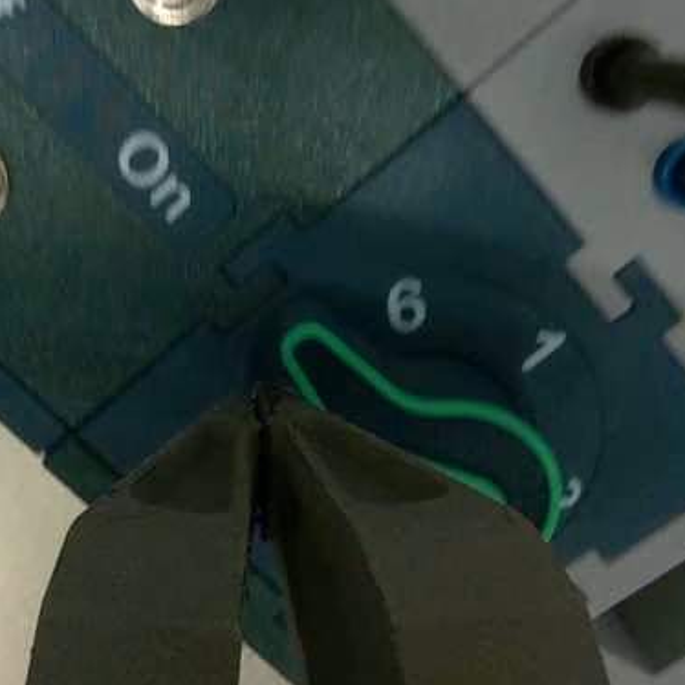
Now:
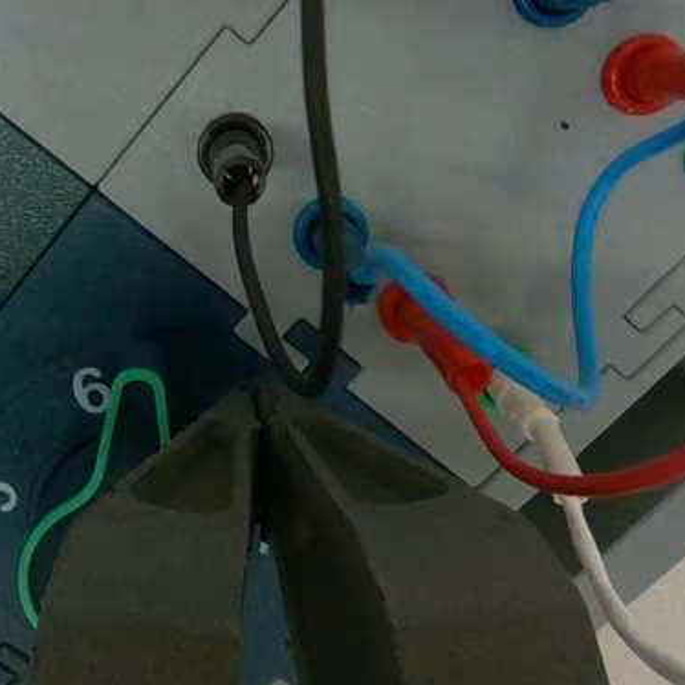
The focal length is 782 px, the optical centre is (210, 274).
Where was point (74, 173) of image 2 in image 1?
[446, 74]
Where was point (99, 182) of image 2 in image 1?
[471, 86]
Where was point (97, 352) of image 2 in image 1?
[419, 268]
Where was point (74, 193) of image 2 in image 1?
[441, 95]
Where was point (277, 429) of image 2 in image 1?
on the gripper
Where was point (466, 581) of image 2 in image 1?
on the gripper
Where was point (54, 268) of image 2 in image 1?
[400, 172]
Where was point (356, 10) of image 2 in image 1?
out of view
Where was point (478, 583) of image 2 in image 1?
on the gripper
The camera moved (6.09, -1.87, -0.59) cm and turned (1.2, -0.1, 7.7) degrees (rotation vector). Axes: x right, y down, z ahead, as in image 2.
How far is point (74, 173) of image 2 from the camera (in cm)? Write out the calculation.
Same point in image 1: (446, 74)
Lens distortion: small
Corrected for the turn = (446, 74) rotated by (-1.2, 0.1, -7.7) degrees = (418, 62)
Disparity in x = 418 − 74 = 344 px
Pixels from centre = 418 − 210 = 208 px
Depth = (focal length × move right − pixels from centre × move ahead) ÷ disparity = (782 × 6.09 − 208 × (-0.59)) ÷ 344 = (4762.38 − (-122.72)) ÷ 344 = 4885.1 ÷ 344 = 14.2 cm
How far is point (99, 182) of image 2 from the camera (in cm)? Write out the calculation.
Same point in image 1: (471, 86)
Lens distortion: small
Corrected for the turn = (471, 86) rotated by (-1.2, 0.1, -7.7) degrees = (445, 70)
Disparity in x = 445 − 99 = 346 px
Pixels from centre = 445 − 210 = 235 px
Depth = (focal length × move right − pixels from centre × move ahead) ÷ disparity = (782 × 6.09 − 235 × (-0.59)) ÷ 346 = (4762.38 − (-138.65)) ÷ 346 = 4901.03 ÷ 346 = 14.2 cm
